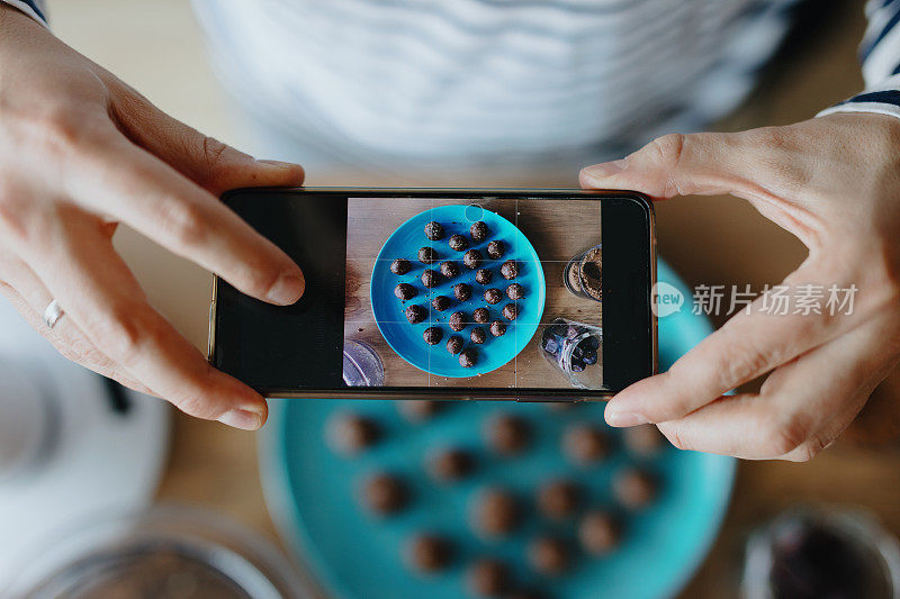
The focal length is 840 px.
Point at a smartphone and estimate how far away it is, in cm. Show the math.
Pixel: (446, 296)
Opposite edges: (213, 302), (651, 289)
Size in the image = √((651 - 213)² + (302 - 289)²) = 438 px
Real size ≈ 15.6 cm
Depth = focal length × real size / size in the image = 840 × 15.6 / 438 = 29.9 cm
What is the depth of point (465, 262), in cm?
30.6
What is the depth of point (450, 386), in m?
0.298
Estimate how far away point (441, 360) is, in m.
0.300
